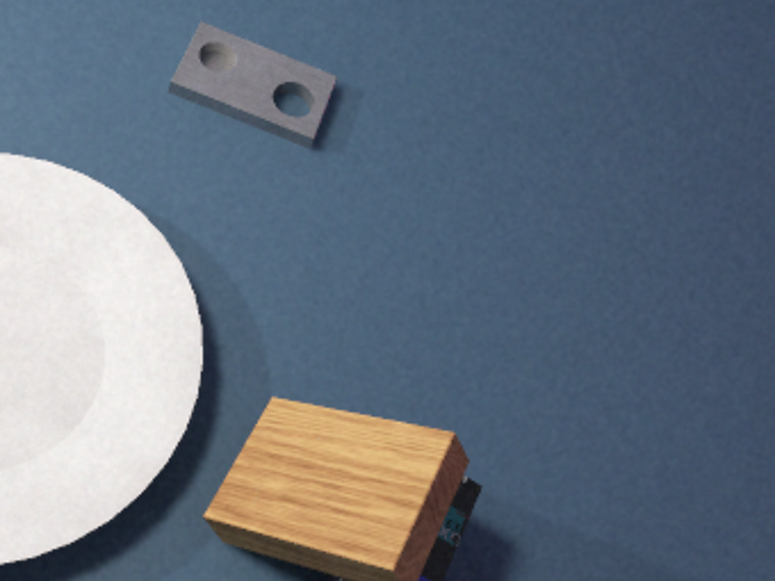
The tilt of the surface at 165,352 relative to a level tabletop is 17 deg.
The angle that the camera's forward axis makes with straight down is 32 deg.
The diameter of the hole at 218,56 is 0.7 inches.
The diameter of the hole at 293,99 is 0.7 inches.
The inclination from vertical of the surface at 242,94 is 89 deg.
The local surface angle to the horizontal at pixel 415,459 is 40 deg.
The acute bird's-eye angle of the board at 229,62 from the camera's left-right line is 15 deg.
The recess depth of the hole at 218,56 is 0.3 inches.
